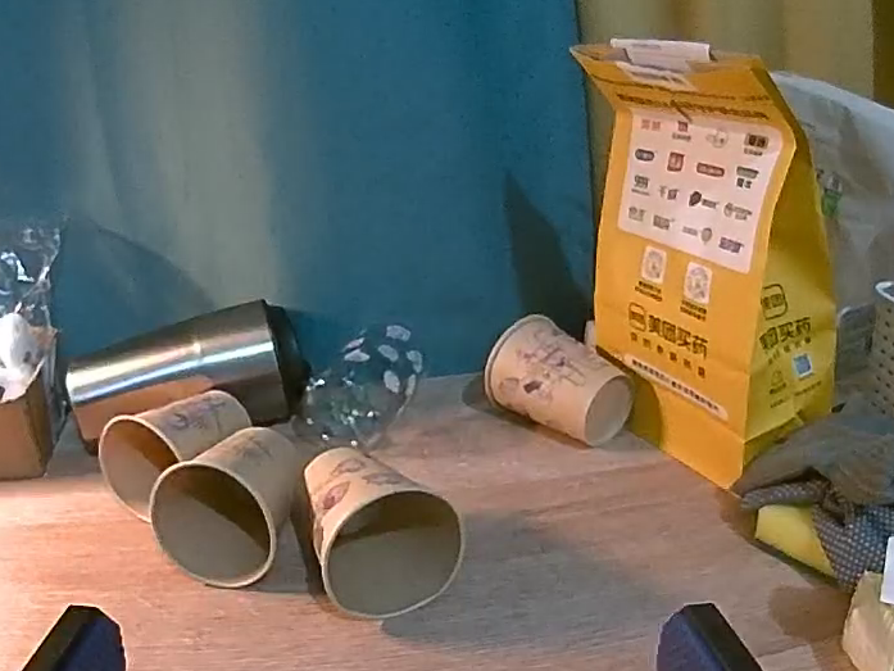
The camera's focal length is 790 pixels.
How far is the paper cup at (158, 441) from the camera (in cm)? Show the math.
True size: about 9.2 cm
Edges: (110, 485), (216, 390)
Size in pixels = sqrt((216 - 110)^2 + (485 - 390)^2) = 142 px
Depth = focal length * true size / size in pixels = 790 * 9.2 / 142 = 51.2 cm
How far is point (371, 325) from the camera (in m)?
0.613
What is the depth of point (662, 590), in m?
0.383
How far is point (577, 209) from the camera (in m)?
0.615
